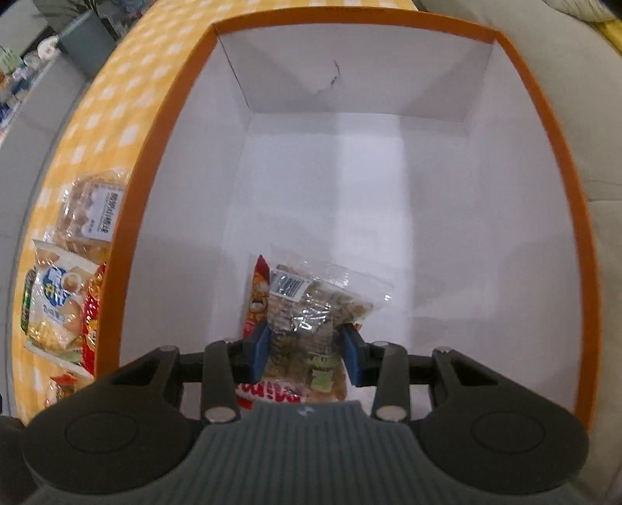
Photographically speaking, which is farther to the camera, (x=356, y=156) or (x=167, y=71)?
(x=167, y=71)

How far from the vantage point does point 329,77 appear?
0.194 metres

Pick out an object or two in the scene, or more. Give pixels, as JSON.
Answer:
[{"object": "orange box", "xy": [544, 117]}]

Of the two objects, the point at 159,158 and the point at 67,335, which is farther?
the point at 67,335

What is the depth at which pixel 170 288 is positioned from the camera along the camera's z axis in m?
0.146

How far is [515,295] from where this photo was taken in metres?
0.160

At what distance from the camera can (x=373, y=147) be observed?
231mm

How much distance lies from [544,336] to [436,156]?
168 millimetres

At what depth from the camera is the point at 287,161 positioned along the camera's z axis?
0.238 meters

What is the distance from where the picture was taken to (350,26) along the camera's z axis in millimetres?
145

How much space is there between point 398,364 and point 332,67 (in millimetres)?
206

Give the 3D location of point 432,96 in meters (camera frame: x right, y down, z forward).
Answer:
(0.103, -0.135, 0.194)

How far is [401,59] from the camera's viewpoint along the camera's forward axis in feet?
0.543

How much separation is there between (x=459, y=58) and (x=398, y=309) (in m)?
0.191

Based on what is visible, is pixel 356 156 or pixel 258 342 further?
pixel 356 156

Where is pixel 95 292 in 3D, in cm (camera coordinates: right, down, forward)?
(-17.4, 2.5, 19.4)

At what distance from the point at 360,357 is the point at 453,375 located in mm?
35

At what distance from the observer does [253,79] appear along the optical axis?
7.80 inches
